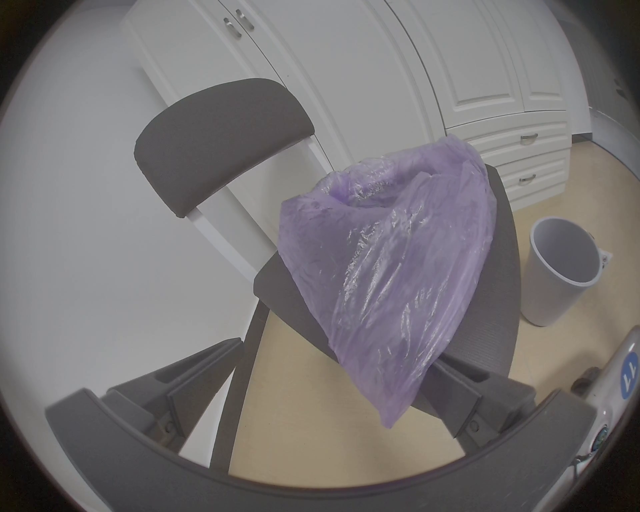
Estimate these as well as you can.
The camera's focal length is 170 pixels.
Estimate how far the point at [187, 140] lies from the point at [303, 391] in the physical scene.
A: 30 in B: 21 in
A
Please identify which of the point at [249, 172] and the point at [187, 140] is nearest the camera.
A: the point at [187, 140] B: the point at [249, 172]
A
Tell me if the point at [303, 391] is beyond 30 in from the camera.
A: No B: Yes
A
Compute the norm of the vector from the point at [284, 190] to the point at [352, 174].
A: 29 in B: 15 in C: 53 in D: 99 in
B
How far away does the point at [169, 236] sit from the point where this was shot?
A: 10 in B: 21 in
B
Of the point at [284, 190] and the point at [352, 174], which has the smaller depth?
A: the point at [284, 190] B: the point at [352, 174]
B
Find the real distance, not the image one, between the point at [240, 146] and the point at [249, 172].
A: 28 in B: 3 in C: 6 in D: 13 in
D
How far does the point at [240, 146] lie from the point of view of this shot?
A: 16 in B: 32 in C: 11 in D: 22 in
C
